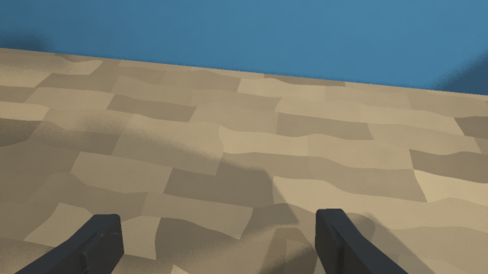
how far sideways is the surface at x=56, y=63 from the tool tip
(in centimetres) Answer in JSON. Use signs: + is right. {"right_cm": -13.2}
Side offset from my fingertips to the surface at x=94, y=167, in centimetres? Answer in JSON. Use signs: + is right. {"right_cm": -7.2}
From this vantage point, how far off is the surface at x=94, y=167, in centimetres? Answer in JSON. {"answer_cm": 16.0}
